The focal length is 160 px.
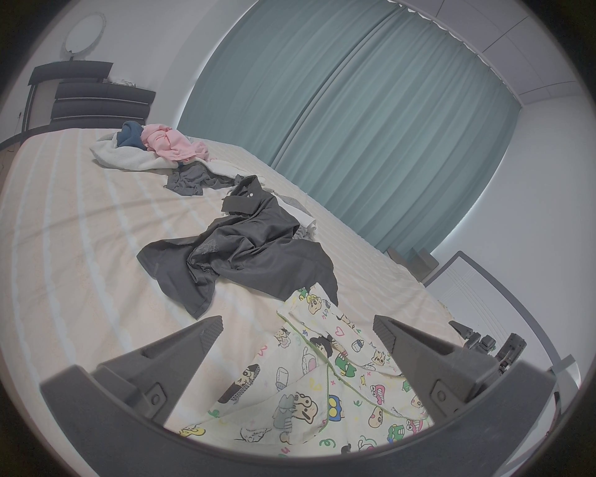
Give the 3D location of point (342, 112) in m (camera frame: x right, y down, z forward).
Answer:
(0.381, -1.063, 1.122)

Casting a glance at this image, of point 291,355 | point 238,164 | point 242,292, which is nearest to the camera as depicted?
point 291,355

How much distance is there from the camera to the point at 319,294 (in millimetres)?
334

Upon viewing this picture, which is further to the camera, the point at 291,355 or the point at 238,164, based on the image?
the point at 238,164

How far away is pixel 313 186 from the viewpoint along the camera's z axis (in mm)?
1415

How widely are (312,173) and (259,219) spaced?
1.209m

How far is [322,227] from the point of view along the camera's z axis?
0.794 metres

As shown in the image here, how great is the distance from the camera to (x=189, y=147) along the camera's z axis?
37.7 cm

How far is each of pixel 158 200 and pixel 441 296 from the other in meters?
1.557

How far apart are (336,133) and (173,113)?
205.3cm

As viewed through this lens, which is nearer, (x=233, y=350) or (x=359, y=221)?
(x=233, y=350)

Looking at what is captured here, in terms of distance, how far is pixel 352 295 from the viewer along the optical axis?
44.6 centimetres

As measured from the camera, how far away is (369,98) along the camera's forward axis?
1.013 metres

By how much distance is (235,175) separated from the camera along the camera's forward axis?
541mm

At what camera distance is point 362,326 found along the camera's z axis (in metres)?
0.355

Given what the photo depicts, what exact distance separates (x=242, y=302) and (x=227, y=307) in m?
0.026

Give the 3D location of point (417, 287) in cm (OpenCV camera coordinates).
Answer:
(63.3, 25.7, 70.8)

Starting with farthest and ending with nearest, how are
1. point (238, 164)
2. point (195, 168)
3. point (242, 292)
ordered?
point (238, 164), point (195, 168), point (242, 292)

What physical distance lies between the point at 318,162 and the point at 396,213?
32.82 inches

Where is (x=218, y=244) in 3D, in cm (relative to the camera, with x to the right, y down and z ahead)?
(-12.2, 1.0, 23.1)

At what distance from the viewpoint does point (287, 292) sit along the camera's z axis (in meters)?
0.293

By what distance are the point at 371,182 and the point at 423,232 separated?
2.419ft

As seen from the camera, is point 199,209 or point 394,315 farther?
point 394,315
